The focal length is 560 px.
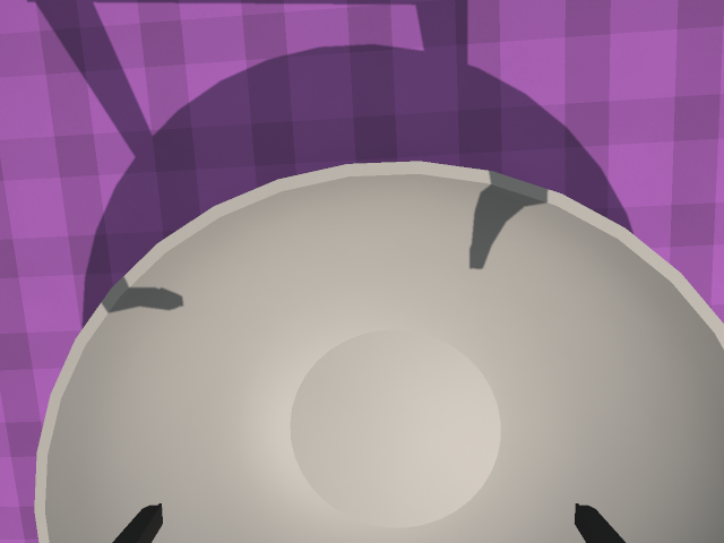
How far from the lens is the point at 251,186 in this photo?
20.3 centimetres

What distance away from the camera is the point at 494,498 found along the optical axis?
0.212m

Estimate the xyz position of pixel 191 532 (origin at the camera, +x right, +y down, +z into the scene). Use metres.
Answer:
(-0.060, 0.093, 0.198)

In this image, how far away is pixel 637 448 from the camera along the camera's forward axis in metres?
0.182

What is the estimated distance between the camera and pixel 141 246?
0.209m

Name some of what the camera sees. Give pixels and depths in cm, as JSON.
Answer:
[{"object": "bowl", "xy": [406, 378], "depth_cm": 20.8}]

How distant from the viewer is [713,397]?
0.151m

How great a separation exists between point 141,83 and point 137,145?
2.2 centimetres

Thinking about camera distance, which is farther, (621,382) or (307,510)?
(307,510)

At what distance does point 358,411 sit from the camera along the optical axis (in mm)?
211

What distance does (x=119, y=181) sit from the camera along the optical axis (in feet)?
0.675

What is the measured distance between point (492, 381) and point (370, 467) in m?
0.057

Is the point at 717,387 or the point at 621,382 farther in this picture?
the point at 621,382

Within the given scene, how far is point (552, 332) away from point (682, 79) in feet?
0.316

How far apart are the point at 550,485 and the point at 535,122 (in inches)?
5.16

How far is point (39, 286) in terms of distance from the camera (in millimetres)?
214

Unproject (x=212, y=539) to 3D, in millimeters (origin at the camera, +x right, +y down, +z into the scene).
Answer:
(-54, 97, 202)
